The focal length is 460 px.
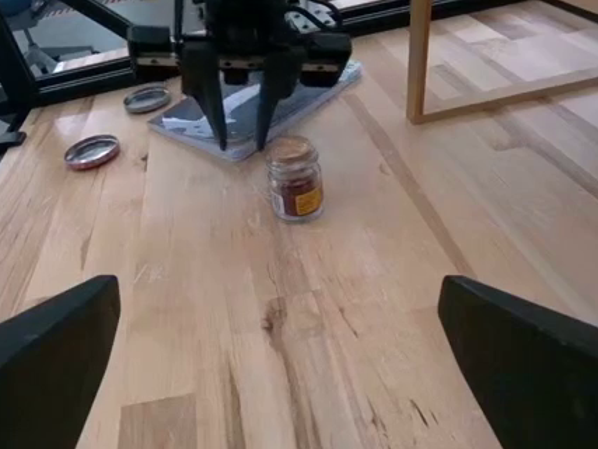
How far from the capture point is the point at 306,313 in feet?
0.967

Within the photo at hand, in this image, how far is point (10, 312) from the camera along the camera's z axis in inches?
12.41

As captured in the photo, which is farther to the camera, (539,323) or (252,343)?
(252,343)

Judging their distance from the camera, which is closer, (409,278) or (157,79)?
(409,278)

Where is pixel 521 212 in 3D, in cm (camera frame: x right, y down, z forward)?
(15.7, -0.9, 34.7)

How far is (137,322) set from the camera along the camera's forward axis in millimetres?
300

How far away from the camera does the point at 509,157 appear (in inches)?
15.68

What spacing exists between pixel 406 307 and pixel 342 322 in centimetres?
4.1

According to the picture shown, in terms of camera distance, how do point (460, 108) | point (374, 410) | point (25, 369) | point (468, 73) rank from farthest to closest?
1. point (468, 73)
2. point (460, 108)
3. point (374, 410)
4. point (25, 369)

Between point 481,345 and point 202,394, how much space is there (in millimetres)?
197

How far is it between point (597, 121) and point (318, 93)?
0.840ft

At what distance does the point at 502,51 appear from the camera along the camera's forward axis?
0.554 meters

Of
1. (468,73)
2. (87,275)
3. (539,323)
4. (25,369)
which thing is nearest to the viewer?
(25,369)

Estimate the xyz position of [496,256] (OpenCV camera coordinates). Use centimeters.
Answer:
(12.8, 2.1, 31.8)

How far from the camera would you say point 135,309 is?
0.309m

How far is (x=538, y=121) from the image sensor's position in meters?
0.434

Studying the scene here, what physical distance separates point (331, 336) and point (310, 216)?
0.109m

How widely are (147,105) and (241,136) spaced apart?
0.167 meters

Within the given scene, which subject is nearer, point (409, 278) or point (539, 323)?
point (539, 323)

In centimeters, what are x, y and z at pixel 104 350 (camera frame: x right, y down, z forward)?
(-4.1, 2.6, 9.2)

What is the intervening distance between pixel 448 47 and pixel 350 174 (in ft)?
0.924

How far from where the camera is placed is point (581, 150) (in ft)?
1.295

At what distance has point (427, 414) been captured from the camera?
0.791 ft
